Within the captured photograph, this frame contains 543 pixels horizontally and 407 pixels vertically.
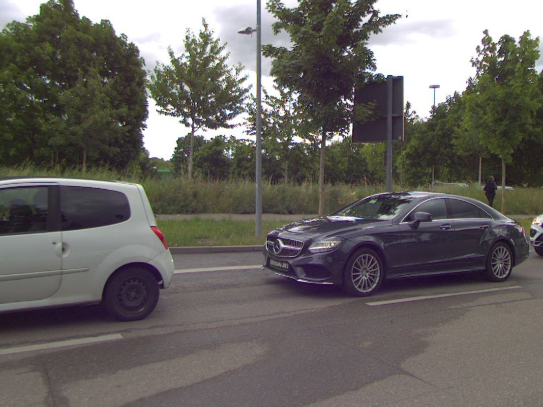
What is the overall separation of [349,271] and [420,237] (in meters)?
1.29

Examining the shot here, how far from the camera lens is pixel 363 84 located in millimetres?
14209

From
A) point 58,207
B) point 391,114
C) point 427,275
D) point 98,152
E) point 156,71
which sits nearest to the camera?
point 58,207

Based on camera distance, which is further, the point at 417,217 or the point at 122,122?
the point at 122,122

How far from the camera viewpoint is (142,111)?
2433 centimetres

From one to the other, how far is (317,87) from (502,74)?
8433 millimetres

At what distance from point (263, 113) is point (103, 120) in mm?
7840

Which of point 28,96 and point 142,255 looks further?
point 28,96

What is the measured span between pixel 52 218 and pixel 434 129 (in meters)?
29.8

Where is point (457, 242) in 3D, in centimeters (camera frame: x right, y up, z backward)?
(284, -57, -747)

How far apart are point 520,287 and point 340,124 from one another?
314 inches

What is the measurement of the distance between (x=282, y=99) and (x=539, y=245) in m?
14.3

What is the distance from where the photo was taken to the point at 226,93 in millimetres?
18002

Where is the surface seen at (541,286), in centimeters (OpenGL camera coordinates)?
(404, -120, -733)

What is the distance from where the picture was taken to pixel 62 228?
482cm

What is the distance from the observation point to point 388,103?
13.5 m

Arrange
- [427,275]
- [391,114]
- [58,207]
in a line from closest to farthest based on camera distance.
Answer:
1. [58,207]
2. [427,275]
3. [391,114]

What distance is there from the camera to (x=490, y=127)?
1736 cm

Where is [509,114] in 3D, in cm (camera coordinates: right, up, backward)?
(809, 293, -1646)

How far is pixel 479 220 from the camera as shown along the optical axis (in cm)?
788

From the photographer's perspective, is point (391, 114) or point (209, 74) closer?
point (391, 114)

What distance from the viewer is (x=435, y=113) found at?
32.7 metres

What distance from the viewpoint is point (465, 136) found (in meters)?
26.8
